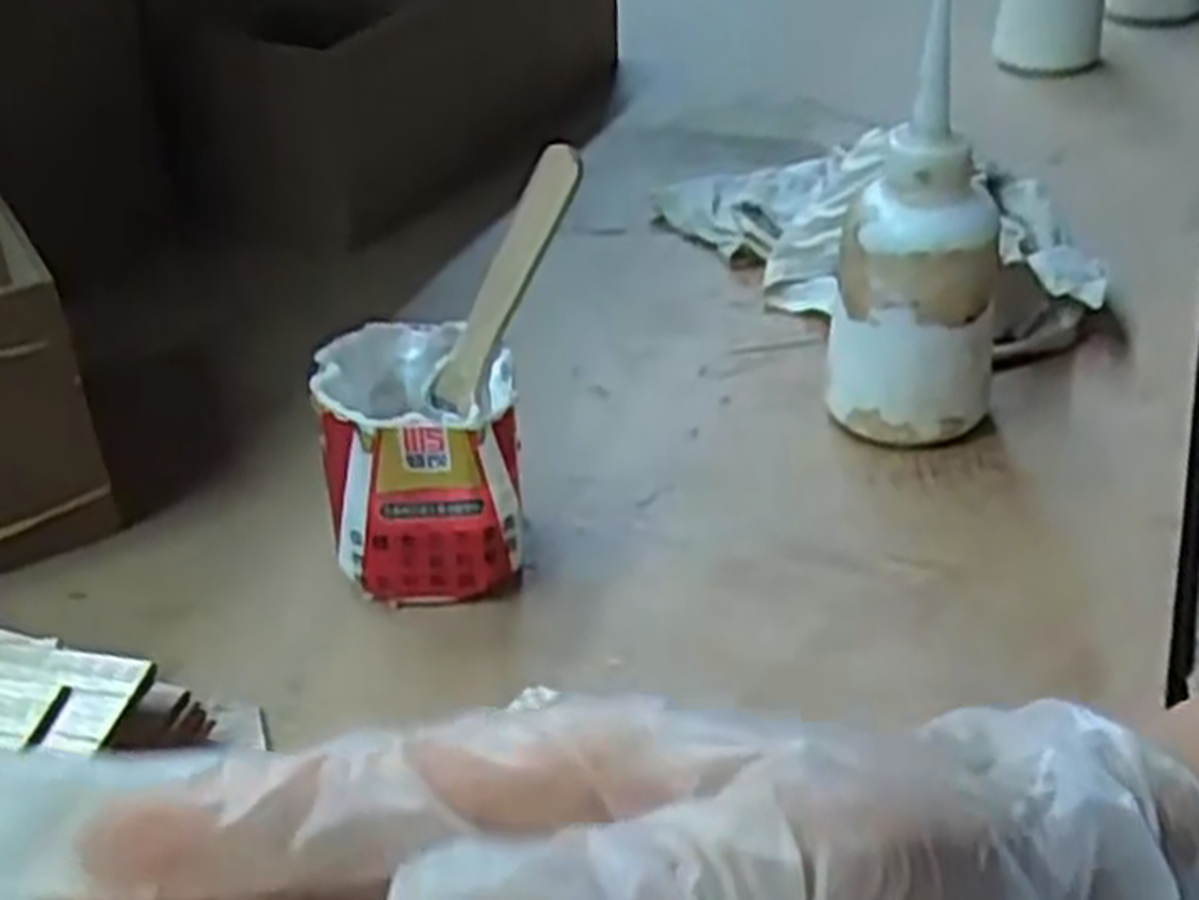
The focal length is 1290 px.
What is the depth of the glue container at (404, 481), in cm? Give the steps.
Edge pixels: (416, 323), (416, 604)
True size ≈ 9.9 cm
Size in the image = 604 - 323 = 281 px
Distance from the camera = focal length * true size / size in the image = 1290 * 9.9 / 281 = 45.4 cm
